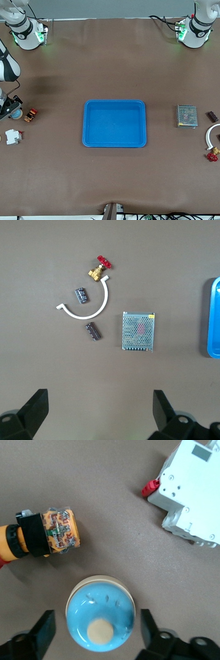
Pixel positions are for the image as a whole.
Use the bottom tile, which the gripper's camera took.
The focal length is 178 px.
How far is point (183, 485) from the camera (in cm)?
13.0
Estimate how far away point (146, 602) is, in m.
0.173
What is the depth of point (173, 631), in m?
0.177
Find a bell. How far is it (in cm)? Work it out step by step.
Position in the image: (100, 619)
Opposite edges: (66, 609), (134, 618)
Apparent size = sqrt((134 - 66)^2 + (618 - 609)^2) = 69 px
Physical size ≈ 5.5 cm
Depth = focal length * physical size / apparent size = 178 * 5.5 / 69 = 14.2 cm
